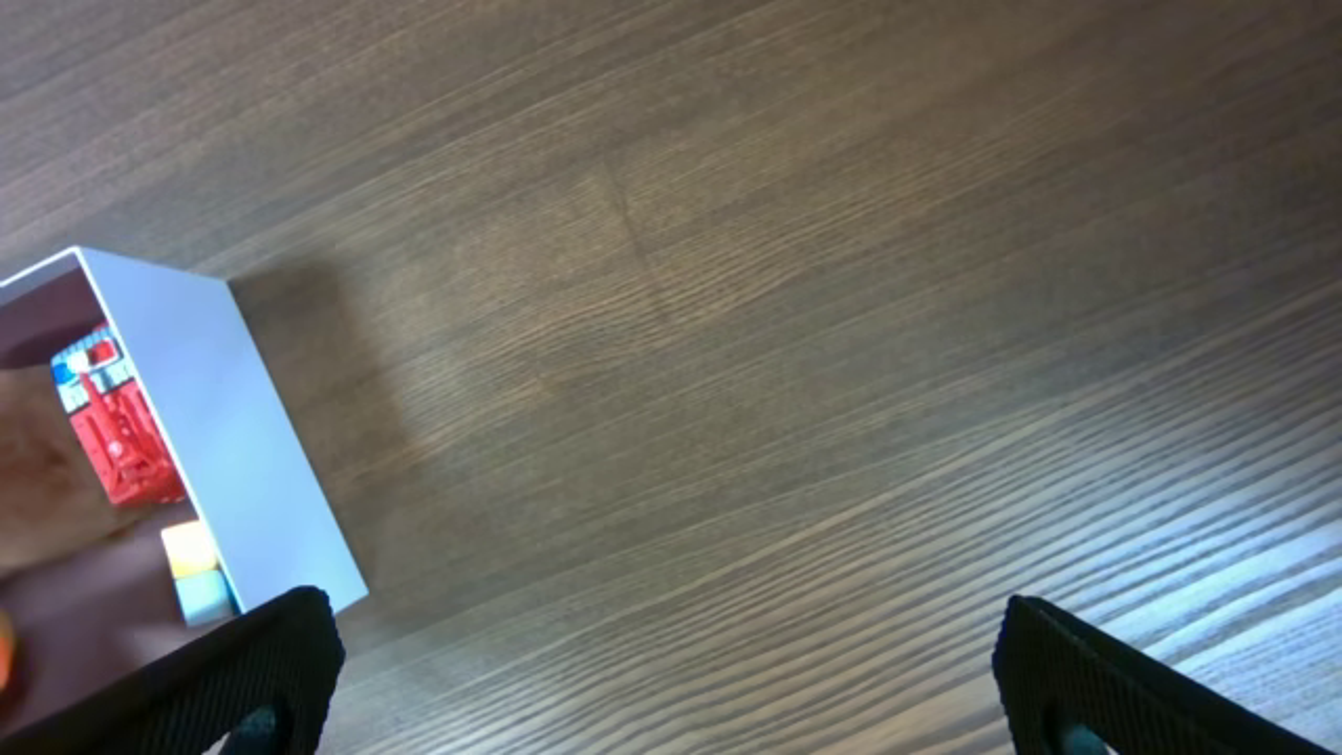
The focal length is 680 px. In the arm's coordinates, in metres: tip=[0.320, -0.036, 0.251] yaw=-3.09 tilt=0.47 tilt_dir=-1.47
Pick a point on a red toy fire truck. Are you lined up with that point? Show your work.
Red toy fire truck: at (91, 368)
Going straight down, the gripper lands at: (679, 460)
Offset right in the image ≈ -0.262 m
Offset up in the image ≈ 0.046 m
Image right, in the arm's axes = (cos(yaw), sin(yaw)) = (cos(-3.09), sin(-3.09)) = (-0.999, -0.052)
Image up, in the arm's axes = (-sin(yaw), cos(yaw)) = (0.052, -0.999)
Move = offset right × image right + offset up × image up = -0.262 × (-0.999, -0.052) + 0.046 × (0.052, -0.999) = (0.264, -0.032) m
Goal = tip + move = (0.320, -0.036) + (0.264, -0.032) = (0.584, -0.068) m
Distance to move = √(0.264² + (-0.032)²) = 0.266 m
Lined up (within 0.02 m)? 0.266 ≥ 0.02, so no
